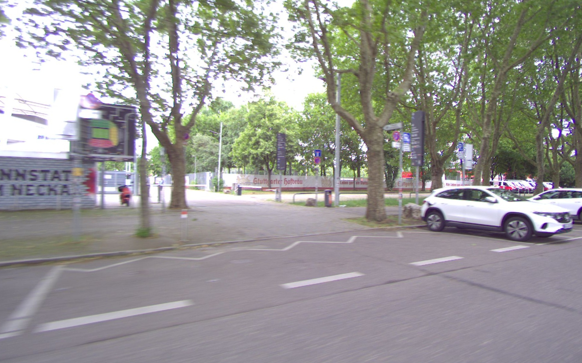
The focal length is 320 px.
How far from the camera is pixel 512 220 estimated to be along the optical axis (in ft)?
30.3

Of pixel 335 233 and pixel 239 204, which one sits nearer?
pixel 335 233

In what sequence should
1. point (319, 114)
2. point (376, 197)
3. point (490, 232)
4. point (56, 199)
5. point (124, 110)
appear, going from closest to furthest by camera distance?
1. point (490, 232)
2. point (376, 197)
3. point (56, 199)
4. point (124, 110)
5. point (319, 114)

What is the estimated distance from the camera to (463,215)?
10451mm

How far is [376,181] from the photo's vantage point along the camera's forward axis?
1375 cm

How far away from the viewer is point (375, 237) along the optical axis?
945cm

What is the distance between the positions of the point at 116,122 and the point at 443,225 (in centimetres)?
1595

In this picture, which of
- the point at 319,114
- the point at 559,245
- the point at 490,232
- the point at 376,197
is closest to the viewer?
the point at 559,245

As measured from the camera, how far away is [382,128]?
13526 millimetres

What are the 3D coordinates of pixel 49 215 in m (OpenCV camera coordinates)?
(-9.29, 1.27, 12.62)

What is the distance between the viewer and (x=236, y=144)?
4276cm

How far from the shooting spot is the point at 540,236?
941cm

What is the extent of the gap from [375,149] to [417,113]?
4.26 m

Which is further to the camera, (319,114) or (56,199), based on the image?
(319,114)

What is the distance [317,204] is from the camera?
20412 millimetres

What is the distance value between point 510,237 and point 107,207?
16264 millimetres

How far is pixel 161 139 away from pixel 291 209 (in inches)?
291

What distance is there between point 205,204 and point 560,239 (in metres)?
16.1

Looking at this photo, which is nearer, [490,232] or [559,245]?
[559,245]

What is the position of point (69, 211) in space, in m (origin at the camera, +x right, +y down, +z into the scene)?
(-9.24, 1.21, 13.66)

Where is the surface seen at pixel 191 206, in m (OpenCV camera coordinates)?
(-5.03, 1.22, 16.36)

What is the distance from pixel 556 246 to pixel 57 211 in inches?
682

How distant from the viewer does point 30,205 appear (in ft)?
50.1
